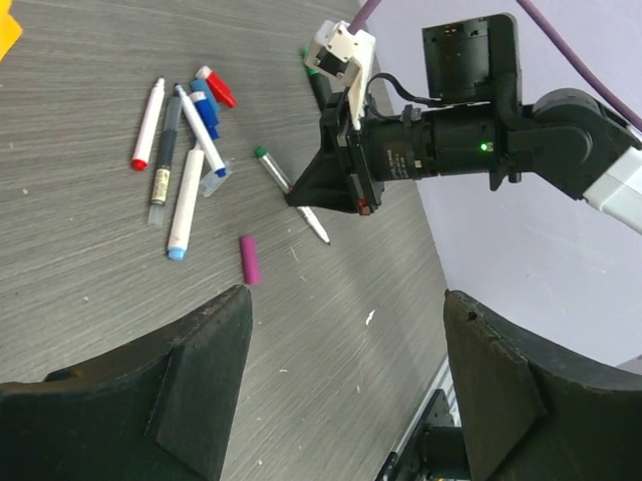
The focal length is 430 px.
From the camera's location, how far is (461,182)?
2.406 ft

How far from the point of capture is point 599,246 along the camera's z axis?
0.653 metres

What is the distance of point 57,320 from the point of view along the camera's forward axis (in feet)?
0.854

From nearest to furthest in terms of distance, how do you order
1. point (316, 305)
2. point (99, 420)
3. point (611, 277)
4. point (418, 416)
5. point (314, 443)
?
point (99, 420)
point (314, 443)
point (316, 305)
point (418, 416)
point (611, 277)

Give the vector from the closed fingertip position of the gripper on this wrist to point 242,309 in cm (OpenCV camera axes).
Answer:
(-3.4, 0.3, -1.0)

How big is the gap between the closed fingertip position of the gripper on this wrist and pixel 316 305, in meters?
0.309

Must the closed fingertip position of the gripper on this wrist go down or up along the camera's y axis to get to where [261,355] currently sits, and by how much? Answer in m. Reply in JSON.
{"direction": "down", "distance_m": 0.080}

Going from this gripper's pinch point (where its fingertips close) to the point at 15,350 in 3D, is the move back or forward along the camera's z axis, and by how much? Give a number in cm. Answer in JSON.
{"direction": "forward", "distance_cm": 9.2}

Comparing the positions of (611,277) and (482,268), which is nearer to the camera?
(611,277)

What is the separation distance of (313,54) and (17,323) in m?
0.254

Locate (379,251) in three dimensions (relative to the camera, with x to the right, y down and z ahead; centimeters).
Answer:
(8.1, 1.4, 58.8)

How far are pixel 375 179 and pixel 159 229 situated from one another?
18.1 centimetres

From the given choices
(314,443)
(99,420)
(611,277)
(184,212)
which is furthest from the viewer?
(611,277)

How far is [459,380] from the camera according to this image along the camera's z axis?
0.123 m

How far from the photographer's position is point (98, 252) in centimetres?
28.7

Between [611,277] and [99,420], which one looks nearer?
[99,420]

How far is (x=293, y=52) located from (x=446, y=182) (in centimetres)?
36.2

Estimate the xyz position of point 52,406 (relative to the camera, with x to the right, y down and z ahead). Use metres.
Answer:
(-0.032, 0.020, 0.054)

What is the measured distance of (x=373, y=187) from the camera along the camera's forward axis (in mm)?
375

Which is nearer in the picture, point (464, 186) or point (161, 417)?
point (161, 417)

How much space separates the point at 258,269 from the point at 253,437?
138 mm

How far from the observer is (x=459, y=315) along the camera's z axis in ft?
0.405

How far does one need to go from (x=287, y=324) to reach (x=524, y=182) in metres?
0.486

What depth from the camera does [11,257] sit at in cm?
24.9

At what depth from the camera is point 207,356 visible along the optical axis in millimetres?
107

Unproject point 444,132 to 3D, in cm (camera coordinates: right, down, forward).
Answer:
(10.0, -8.6, 34.1)

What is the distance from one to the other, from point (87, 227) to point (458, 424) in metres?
0.595
